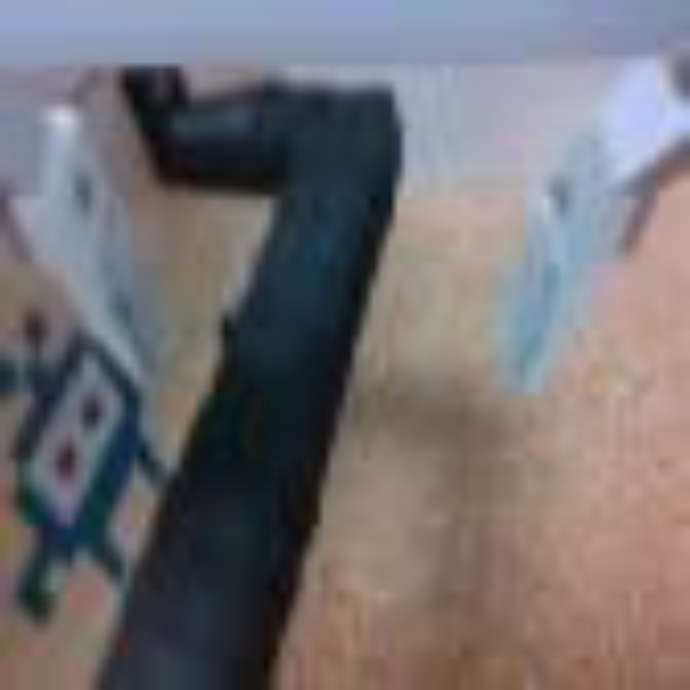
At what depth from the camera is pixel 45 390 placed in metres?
0.22

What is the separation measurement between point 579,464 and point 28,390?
0.21 meters

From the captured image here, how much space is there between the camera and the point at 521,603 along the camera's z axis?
0.981 feet

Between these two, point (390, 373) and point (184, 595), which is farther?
point (390, 373)

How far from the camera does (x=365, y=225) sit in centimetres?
21.0

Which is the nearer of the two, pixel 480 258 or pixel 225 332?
pixel 225 332

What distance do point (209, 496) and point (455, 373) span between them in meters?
0.22

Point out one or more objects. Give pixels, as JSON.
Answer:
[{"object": "black cable", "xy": [258, 390]}]

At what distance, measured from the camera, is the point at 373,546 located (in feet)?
1.06

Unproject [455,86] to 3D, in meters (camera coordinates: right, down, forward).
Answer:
(0.050, -0.126, 0.419)

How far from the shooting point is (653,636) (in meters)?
0.28

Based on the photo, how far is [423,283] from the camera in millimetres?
409

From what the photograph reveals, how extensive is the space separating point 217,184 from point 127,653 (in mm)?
153

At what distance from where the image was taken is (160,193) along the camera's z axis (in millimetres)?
267

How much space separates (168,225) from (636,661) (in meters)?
0.20

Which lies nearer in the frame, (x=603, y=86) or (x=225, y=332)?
(x=225, y=332)

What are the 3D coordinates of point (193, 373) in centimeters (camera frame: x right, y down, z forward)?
(-5.4, 0.9, 29.2)

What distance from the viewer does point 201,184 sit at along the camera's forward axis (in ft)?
0.86
